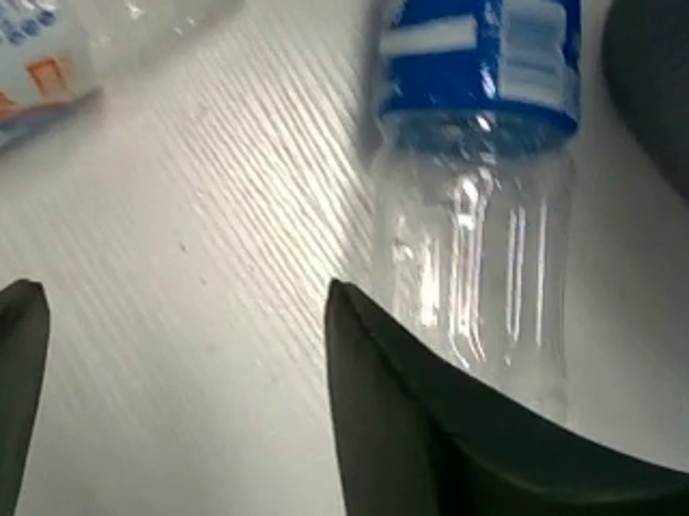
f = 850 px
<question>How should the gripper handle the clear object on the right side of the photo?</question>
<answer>It should grasp the object gently around its sides, as thin plastic can be crushed easily.</answer>
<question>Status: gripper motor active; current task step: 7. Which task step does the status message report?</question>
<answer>The status message reports task step 7.</answer>
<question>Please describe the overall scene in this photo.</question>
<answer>Two clear plastic bottles lie on a pale surface, one with a blue label on the right and another partly visible at the upper left. Dark gripper fingers extend into view from the lower part of the picture, and a dark rounded object is partly visible at the right edge.</answer>
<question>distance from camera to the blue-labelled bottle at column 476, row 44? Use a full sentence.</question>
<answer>Along the camera's viewing axis, the blue-labelled bottle at column 476, row 44 is 25.7 cm out.</answer>
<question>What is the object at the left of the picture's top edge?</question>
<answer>Part of a clear plastic bottle</answer>
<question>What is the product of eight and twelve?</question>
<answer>Ninety-six</answer>
